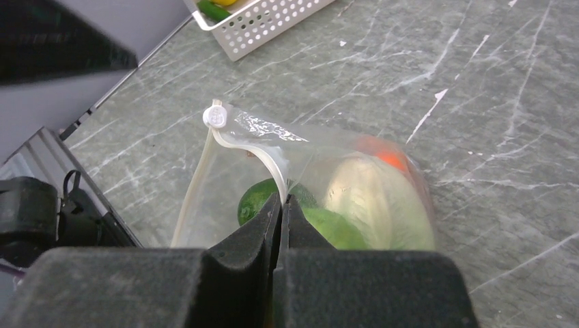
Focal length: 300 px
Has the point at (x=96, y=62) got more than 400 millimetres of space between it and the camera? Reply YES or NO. NO
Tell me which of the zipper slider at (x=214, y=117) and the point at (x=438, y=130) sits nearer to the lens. The nearer one is the zipper slider at (x=214, y=117).
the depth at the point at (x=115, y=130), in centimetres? Depth: 52.8 centimetres.
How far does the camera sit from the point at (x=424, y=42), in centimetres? Approximately 44.4 centimetres.
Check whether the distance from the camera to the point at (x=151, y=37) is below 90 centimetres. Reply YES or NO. YES
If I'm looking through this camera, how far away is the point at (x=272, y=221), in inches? I'd say 4.1 inches.
